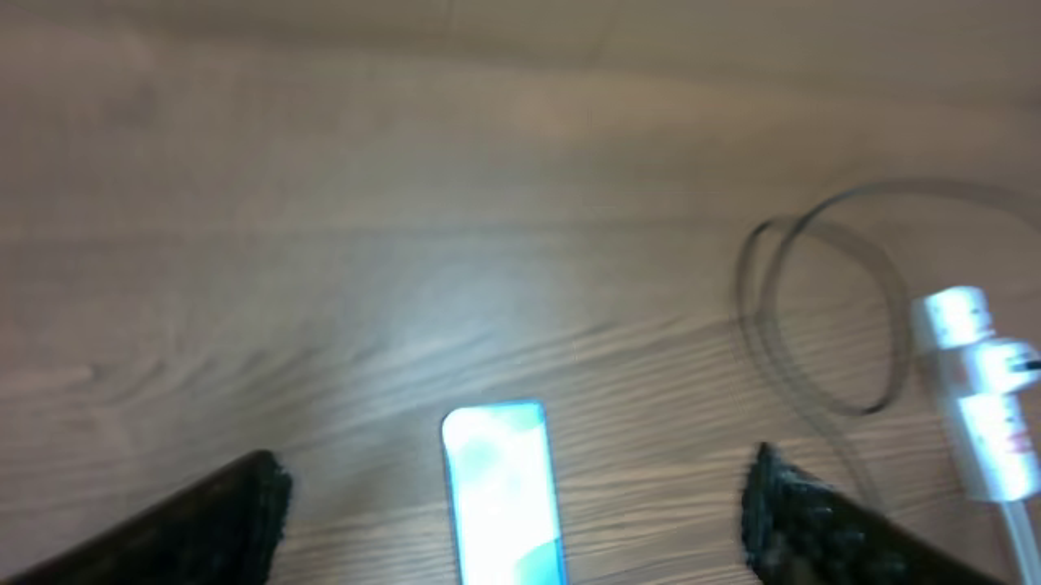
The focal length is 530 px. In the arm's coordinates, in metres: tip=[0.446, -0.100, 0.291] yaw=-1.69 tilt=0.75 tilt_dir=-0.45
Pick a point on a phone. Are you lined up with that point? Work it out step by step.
Phone: pixel (493, 436)
Where the gripper would land if lowered straight down: (392, 439)
Offset right in the image ≈ 0.073 m
Offset up in the image ≈ 0.003 m
Image right, in the arm's axes = (cos(yaw), sin(yaw)) = (cos(-1.69), sin(-1.69)) = (-0.119, -0.993)
Image up, in the arm's axes = (-sin(yaw), cos(yaw)) = (0.993, -0.119)
Move = offset right × image right + offset up × image up = 0.073 × (-0.119, -0.993) + 0.003 × (0.993, -0.119) = (-0.006, -0.073) m
Goal = tip + move = (0.446, -0.100) + (-0.006, -0.073) = (0.440, -0.173) m
Distance to move = √((-0.006)² + (-0.073)²) = 0.073 m
Lined up (within 0.02 m)? 0.073 ≥ 0.02, so no
